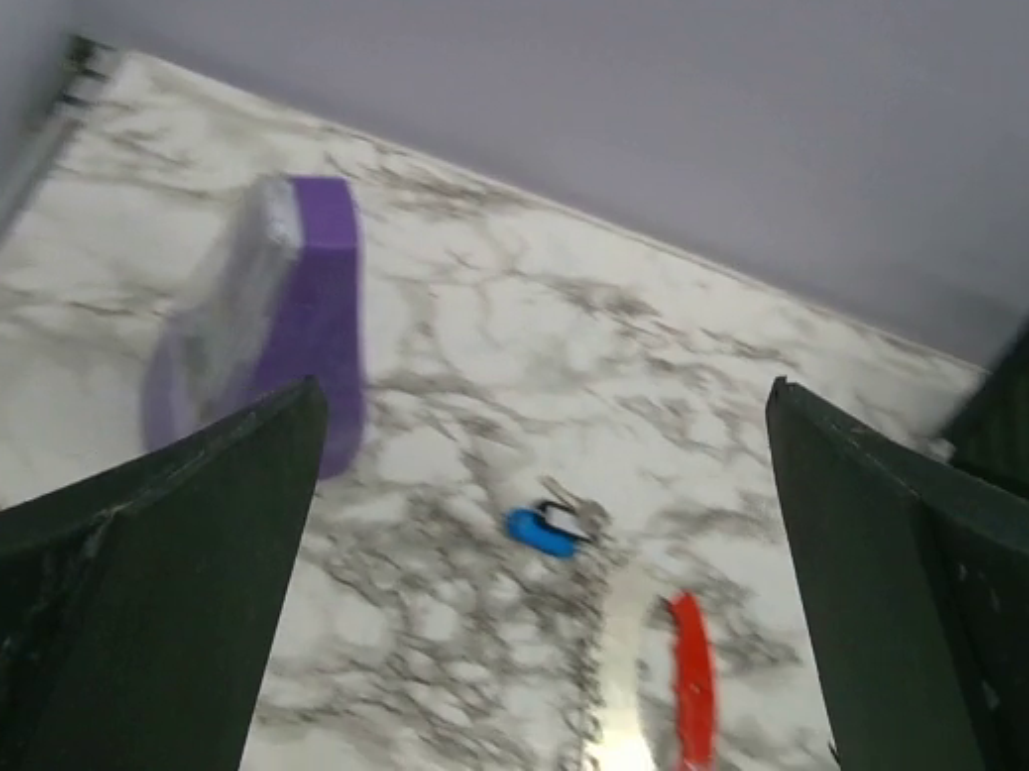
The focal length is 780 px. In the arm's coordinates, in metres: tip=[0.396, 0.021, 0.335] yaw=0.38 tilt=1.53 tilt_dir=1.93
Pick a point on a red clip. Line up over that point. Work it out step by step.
Red clip: pixel (694, 662)
Spot straight below the gripper: (265, 697)
Gap right in the image ~ 0.251 m
Gap up in the image ~ 0.038 m
Image right, in the arm's axes = (cos(yaw), sin(yaw)) = (cos(0.38), sin(0.38)) = (0.929, 0.371)
Image up, in the arm's axes = (-sin(yaw), cos(yaw)) = (-0.371, 0.929)
Move = gap right * image right + gap up * image up = 0.251 * (0.929, 0.371) + 0.038 * (-0.371, 0.929) = (0.219, 0.128) m
New position = tip + move = (0.396, 0.021) + (0.219, 0.128) = (0.615, 0.149) m
Distance to move = sqrt(0.219**2 + 0.128**2) = 0.254 m
Lined up before moving (within 0.02 m)? 0.254 >= 0.02, so no
